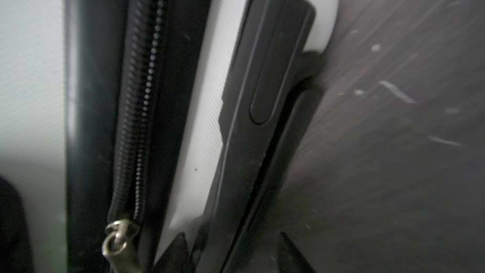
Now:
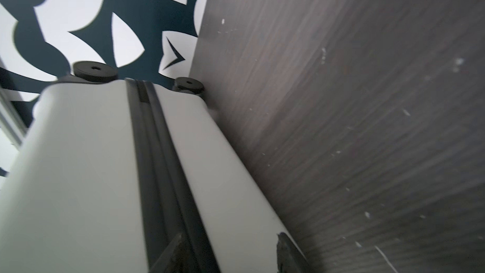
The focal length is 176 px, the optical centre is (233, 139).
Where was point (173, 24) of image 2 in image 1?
out of view
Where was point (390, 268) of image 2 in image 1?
[396, 99]
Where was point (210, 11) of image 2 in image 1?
out of view
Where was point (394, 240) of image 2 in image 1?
[407, 60]
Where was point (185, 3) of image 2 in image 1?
out of view
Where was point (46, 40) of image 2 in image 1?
out of view
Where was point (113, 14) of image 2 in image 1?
out of view
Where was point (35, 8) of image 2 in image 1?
out of view
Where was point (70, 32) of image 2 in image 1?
out of view
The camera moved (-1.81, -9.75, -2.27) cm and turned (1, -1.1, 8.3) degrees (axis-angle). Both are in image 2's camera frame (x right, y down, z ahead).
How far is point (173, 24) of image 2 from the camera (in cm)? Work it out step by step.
Same point in image 1: out of view, so can't triangulate
Depth ≈ 39.5 cm
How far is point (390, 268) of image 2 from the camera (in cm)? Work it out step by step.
Same point in image 1: (396, 99)
Lens distortion: small, but non-square pixels can throw off triangulation
Depth ≈ 10.3 cm
